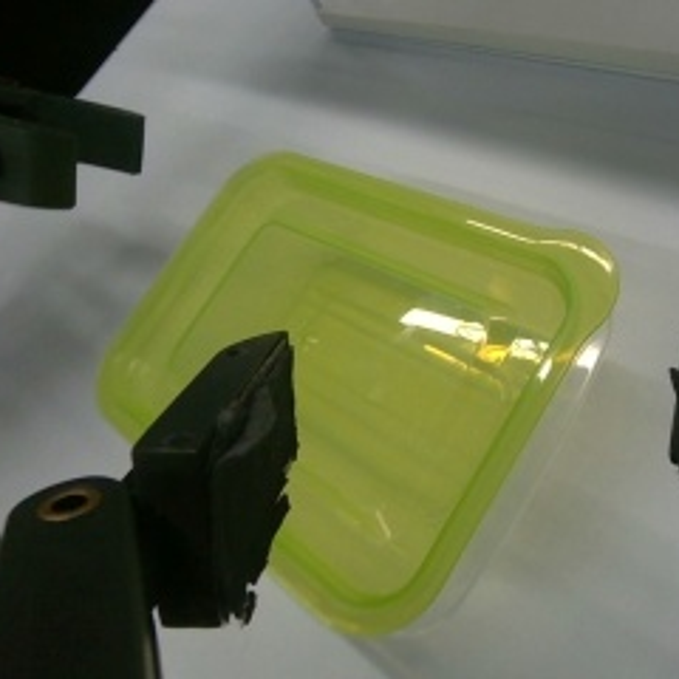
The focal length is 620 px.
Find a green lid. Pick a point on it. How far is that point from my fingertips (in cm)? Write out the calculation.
Where the fingertips would meet: pixel (480, 374), depth ≈ 11.2 cm
Green lid: pixel (357, 383), depth ≈ 22.5 cm
Ahead = object depth - fingertip depth = 22.5 - 11.2 = 11.3 cm
Right of the fingertips ≈ -3.6 cm
Down from the fingertips ≈ 1.0 cm
Total distance = √(ahead² + right² + down²) = √(11.3² + (-3.6)² + 1.0²) = 11.9 cm
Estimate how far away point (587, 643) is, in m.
0.16
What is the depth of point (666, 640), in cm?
15.5
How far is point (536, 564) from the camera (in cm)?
17.6
